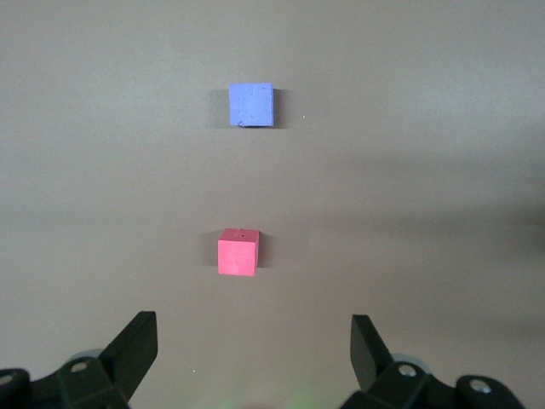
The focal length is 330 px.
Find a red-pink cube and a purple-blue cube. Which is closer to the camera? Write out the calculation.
Red-pink cube: pixel (238, 253), depth ~ 53.1 cm
Purple-blue cube: pixel (251, 104), depth ~ 47.4 cm
Compare the depths: 47.4 < 53.1
Answer: purple-blue cube
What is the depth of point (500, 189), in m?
0.55
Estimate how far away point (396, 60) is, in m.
0.51
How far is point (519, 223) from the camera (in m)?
0.56
